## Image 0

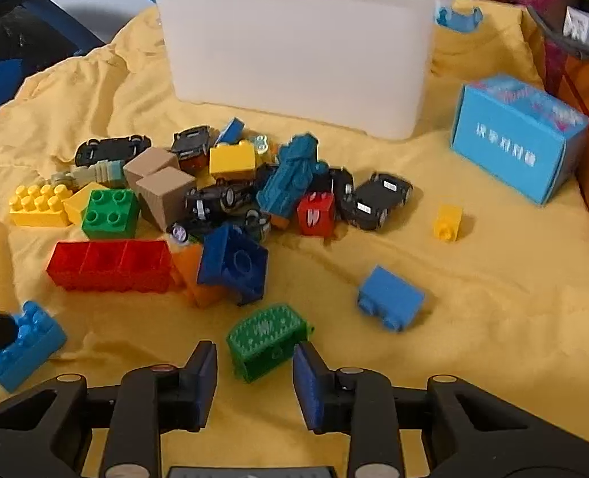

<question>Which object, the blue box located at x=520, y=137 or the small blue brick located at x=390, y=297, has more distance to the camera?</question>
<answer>The blue box</answer>
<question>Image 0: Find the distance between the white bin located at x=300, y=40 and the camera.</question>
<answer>31.0 centimeters</answer>
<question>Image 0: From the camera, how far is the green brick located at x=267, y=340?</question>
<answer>18.6 centimeters</answer>
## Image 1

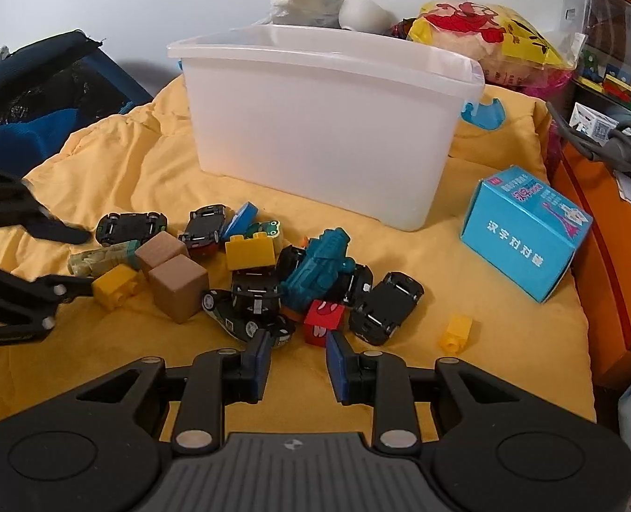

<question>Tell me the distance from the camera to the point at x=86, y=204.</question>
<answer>28.3 centimeters</answer>
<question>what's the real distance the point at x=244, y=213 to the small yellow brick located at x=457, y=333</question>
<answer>16.9 centimeters</answer>
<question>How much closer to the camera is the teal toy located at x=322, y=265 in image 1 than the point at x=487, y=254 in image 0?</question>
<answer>4.0 centimeters</answer>
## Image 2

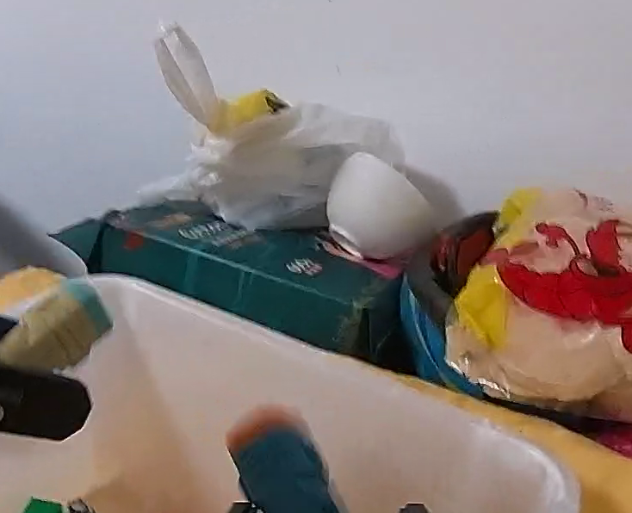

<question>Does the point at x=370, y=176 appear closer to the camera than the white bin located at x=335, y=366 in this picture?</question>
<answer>No</answer>
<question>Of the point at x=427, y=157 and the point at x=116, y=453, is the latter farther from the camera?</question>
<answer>No</answer>
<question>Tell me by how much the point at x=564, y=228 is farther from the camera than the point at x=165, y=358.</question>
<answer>5.9 centimeters</answer>
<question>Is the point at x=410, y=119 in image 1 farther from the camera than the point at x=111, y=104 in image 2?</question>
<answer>No</answer>
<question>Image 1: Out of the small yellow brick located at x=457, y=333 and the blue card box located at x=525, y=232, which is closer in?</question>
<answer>The small yellow brick</answer>
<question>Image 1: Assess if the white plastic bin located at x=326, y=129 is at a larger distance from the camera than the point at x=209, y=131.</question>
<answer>No</answer>
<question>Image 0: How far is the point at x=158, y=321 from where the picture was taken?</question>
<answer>21.3 centimeters</answer>
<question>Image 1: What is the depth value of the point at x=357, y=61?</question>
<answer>19.9 centimeters</answer>
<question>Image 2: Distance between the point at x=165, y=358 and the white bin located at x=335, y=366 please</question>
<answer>9.8 centimeters</answer>
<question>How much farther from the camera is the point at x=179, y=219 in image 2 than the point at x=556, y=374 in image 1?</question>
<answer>39.8 centimeters</answer>
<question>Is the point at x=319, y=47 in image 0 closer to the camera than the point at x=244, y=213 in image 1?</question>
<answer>No</answer>
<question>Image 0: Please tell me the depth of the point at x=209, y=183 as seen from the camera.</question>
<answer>29.5 centimeters</answer>
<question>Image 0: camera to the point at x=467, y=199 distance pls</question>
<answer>29.2 centimeters</answer>
